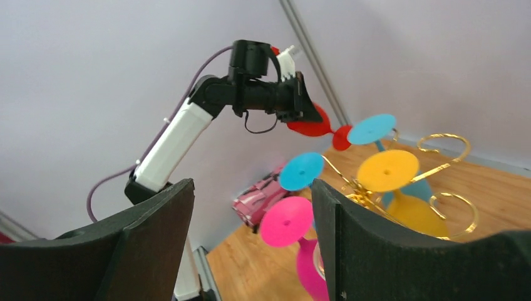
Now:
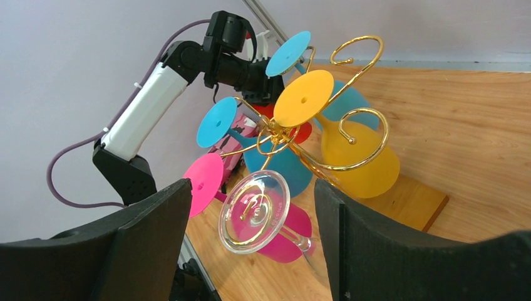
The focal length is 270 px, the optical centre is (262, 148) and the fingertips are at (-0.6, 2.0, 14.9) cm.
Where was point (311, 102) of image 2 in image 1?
[395, 176]
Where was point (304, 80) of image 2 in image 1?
[387, 155]
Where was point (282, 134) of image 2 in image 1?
[365, 196]
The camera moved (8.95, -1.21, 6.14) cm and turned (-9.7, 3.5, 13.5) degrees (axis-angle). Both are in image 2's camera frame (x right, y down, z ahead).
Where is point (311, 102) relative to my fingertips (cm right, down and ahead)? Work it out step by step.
In image 1: (395, 176)
Lens distortion: small
Corrected for the turn = (395, 176) rotated by (9.7, -3.5, -13.5) degrees = (373, 101)
Disparity in x = 373 - 311 = 62 px
Pixels from centre = 373 - 262 = 111 px
Depth = (focal length × move right - pixels from centre × move ahead) / disparity = (270 × 8.95 - 111 × 6.14) / 62 = (2416.5 - 681.54) / 62 = 1734.96 / 62 = 28.0 cm
Right of the camera = (x - centre x) × depth / focal length = (311 - 262) × 28.0 / 270 = 5.1 cm
Down from the camera = (y - centre y) × depth / focal length = (102 - 148) × 28.0 / 270 = -4.8 cm
From the fingertips = (right, down, depth) - fingertips = (5.1, -4.8, 28.0) - (-0.6, 2.0, 14.9) = (5.7, -6.8, 13.1) cm
Is that point where the fingertips would close? no
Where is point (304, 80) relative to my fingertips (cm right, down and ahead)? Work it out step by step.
In image 1: (387, 155)
Lens distortion: small
Corrected for the turn = (387, 155) rotated by (9.7, -3.5, -13.5) degrees = (363, 82)
Disparity in x = 363 - 304 = 59 px
Pixels from centre = 363 - 262 = 101 px
Depth = (focal length × move right - pixels from centre × move ahead) / disparity = (270 × 8.95 - 101 × 6.14) / 59 = (2416.5 - 620.14) / 59 = 1796.36 / 59 = 30.4 cm
Right of the camera = (x - centre x) × depth / focal length = (304 - 262) × 30.4 / 270 = 4.7 cm
Down from the camera = (y - centre y) × depth / focal length = (80 - 148) × 30.4 / 270 = -7.7 cm
From the fingertips = (right, down, depth) - fingertips = (4.7, -7.7, 30.4) - (-0.6, 2.0, 14.9) = (5.3, -9.7, 15.5) cm
Is that point where the fingertips would close? no
